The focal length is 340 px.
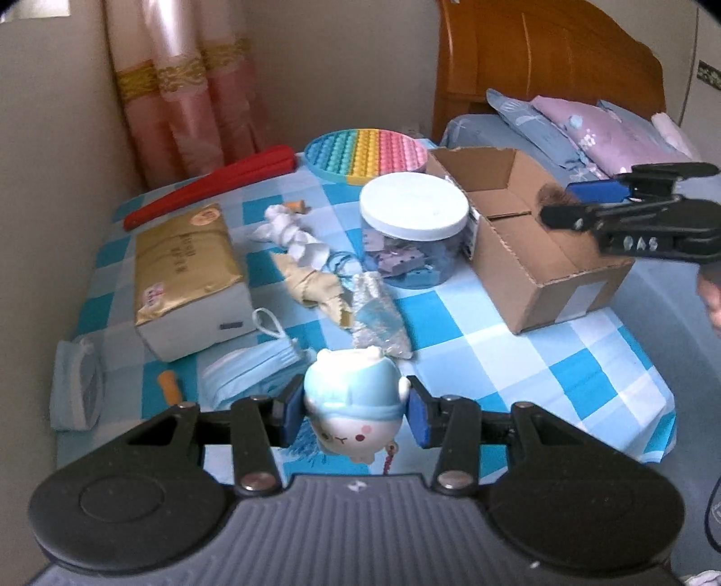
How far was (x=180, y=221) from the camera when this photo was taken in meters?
0.283

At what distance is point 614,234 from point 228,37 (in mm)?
663

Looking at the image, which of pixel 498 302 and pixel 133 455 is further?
pixel 498 302

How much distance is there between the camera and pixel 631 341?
25.2 cm

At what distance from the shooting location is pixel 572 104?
0.752 metres

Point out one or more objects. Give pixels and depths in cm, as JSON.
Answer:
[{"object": "checked tablecloth", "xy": [518, 343], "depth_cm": 25.9}, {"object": "pale-blue plush toy", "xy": [354, 406], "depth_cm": 11.7}]

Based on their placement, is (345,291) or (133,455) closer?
(133,455)

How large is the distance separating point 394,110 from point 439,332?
3.706ft

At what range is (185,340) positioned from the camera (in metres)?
0.238

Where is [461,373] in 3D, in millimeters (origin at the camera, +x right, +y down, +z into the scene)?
(79, 55, 243)

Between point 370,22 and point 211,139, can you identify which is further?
point 370,22

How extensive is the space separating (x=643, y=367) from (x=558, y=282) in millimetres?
148

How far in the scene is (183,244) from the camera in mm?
258

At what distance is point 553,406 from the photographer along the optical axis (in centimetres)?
21.7

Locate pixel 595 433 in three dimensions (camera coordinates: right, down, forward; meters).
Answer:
(0.185, 0.103, 0.198)

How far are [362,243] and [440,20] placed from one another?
3.378 feet

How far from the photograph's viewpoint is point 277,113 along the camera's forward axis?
1008 millimetres

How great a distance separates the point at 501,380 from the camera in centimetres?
23.7
